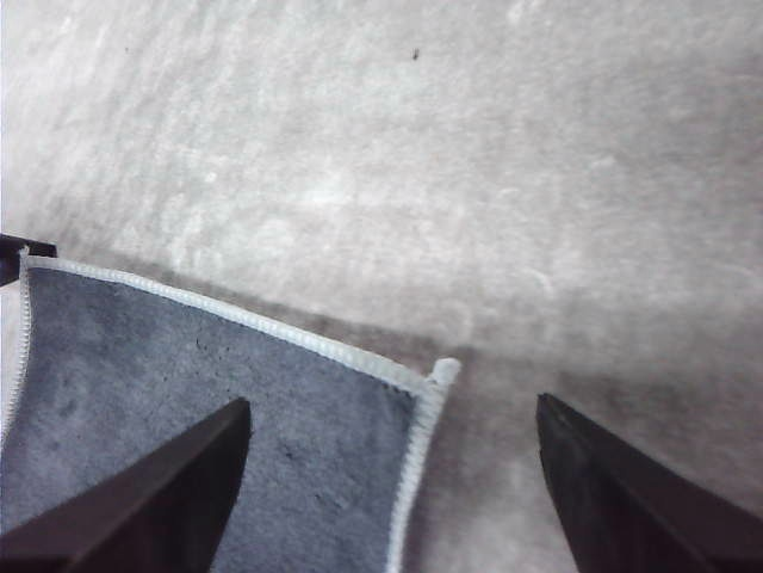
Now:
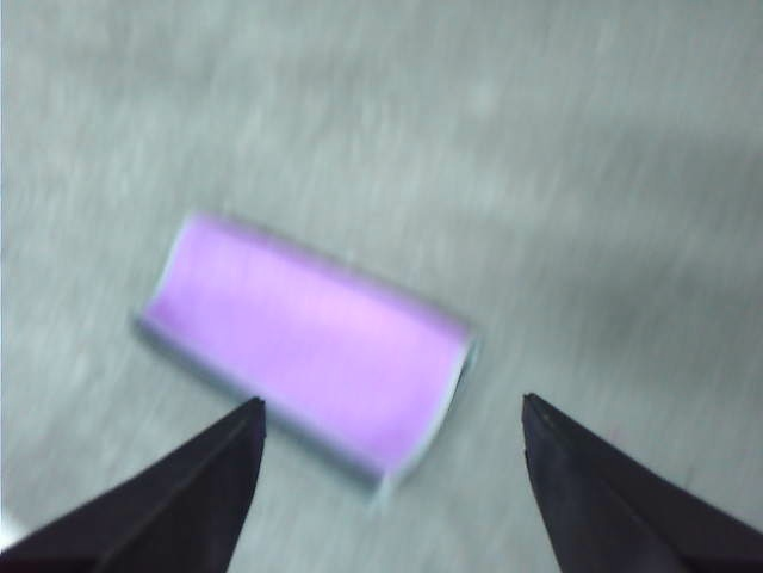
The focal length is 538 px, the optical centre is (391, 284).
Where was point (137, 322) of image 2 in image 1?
out of view
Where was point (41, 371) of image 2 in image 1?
out of view
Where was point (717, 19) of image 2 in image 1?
out of view
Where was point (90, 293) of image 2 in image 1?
out of view
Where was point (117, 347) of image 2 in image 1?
out of view
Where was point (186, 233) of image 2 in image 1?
out of view
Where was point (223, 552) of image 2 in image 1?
on the gripper
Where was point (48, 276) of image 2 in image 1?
out of view
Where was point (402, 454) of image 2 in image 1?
out of view
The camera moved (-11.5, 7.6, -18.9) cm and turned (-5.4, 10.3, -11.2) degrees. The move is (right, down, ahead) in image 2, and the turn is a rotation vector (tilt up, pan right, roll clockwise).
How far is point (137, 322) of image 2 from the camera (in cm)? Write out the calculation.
Match in image 1: out of view, so can't triangulate
Depth ≈ 39.1 cm
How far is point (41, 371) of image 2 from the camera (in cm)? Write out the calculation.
Match in image 1: out of view, so can't triangulate
Depth ≈ 45.7 cm
